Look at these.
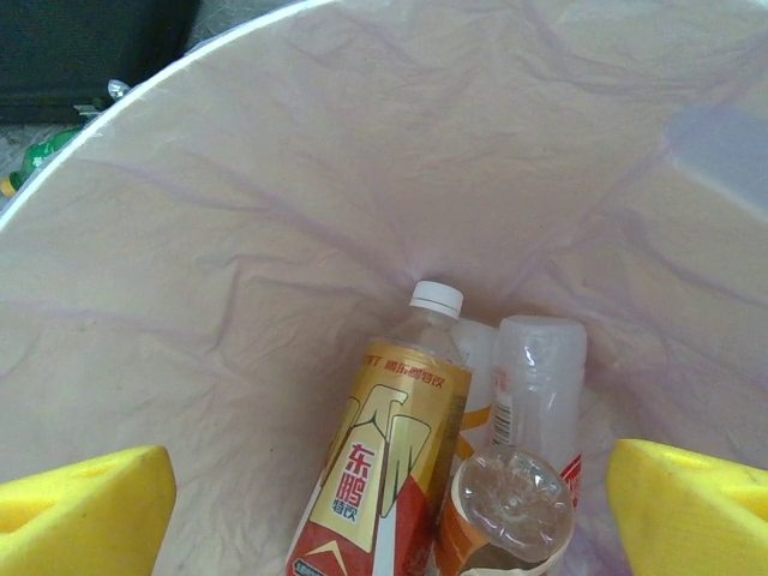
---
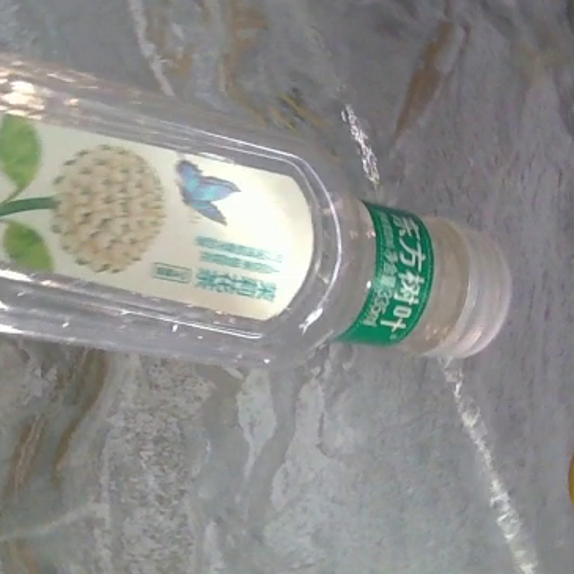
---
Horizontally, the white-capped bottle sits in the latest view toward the left.
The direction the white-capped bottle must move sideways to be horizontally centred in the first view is left.
